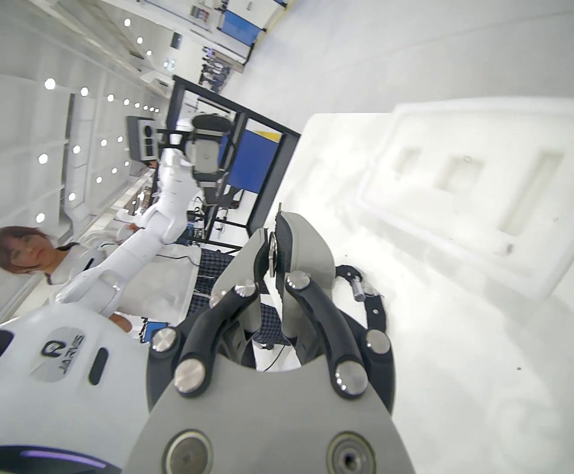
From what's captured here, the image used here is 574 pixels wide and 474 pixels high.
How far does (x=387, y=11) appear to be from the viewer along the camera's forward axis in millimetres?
1337

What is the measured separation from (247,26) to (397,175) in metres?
5.09

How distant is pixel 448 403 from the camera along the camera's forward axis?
0.804 feet

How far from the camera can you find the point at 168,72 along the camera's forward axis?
5661 mm

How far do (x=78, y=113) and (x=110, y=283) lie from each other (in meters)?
6.70

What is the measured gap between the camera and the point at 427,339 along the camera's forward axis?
29.0cm

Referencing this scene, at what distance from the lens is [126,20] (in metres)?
4.34

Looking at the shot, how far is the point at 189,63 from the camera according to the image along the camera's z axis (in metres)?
5.47

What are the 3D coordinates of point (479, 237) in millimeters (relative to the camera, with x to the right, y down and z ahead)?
(239, 14, 237)

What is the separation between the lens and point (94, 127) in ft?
17.43

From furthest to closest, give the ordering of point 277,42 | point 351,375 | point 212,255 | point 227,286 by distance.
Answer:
point 277,42
point 212,255
point 227,286
point 351,375

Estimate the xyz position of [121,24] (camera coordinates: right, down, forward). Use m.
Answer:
(-3.373, -4.361, 4.258)

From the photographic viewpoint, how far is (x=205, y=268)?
102.4 cm

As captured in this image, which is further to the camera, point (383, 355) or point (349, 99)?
point (349, 99)

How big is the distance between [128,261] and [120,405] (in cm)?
35.5

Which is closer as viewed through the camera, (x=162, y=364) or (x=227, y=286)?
(x=162, y=364)

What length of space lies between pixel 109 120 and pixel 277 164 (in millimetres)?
6538

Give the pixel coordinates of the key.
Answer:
[272,252]
